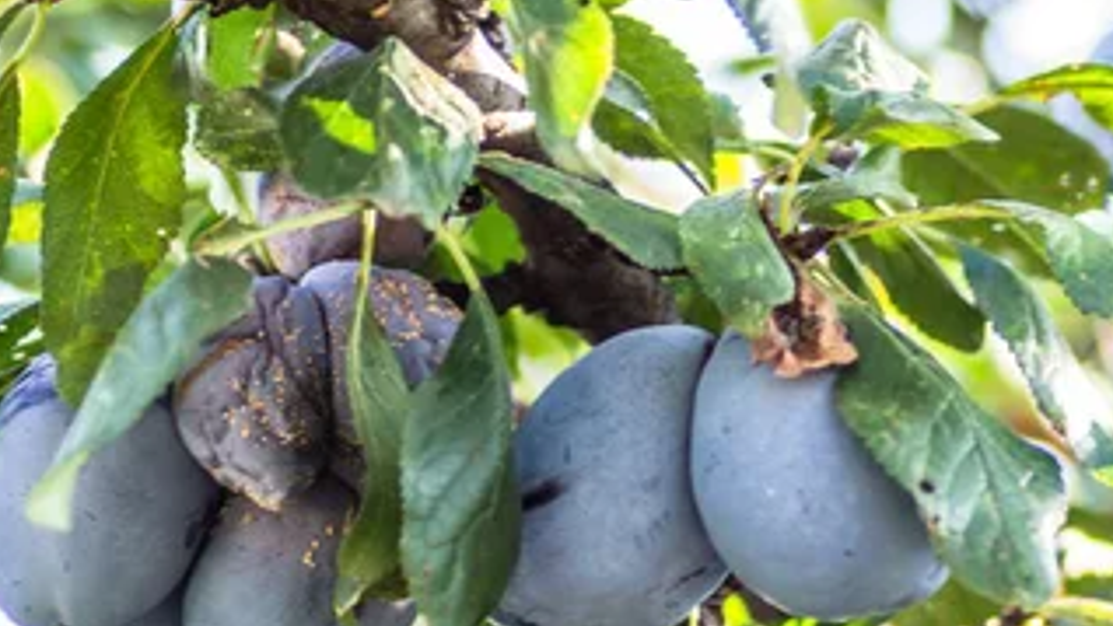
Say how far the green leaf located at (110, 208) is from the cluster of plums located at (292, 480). The cluster of plums located at (292, 480) lies at a distance from the green leaf located at (110, 208) of about 2.3 inches.
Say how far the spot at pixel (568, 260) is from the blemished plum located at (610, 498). The blemished plum located at (610, 498) lies at a distance from the spot at pixel (568, 260) of about 3.8 inches.
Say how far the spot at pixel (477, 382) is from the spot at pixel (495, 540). The spot at pixel (495, 540) lies at a distance from the spot at pixel (477, 382) of about 0.9 inches.
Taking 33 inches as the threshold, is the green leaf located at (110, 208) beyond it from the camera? No.
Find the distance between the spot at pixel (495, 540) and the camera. Relative to the camera, the spot at pixel (495, 540) sits at a depth of 21.3 inches.
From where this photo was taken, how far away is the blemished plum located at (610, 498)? Relative to the camera, the blemished plum located at (610, 498) sits at a depth of 21.8 inches.
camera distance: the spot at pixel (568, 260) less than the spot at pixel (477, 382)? No.
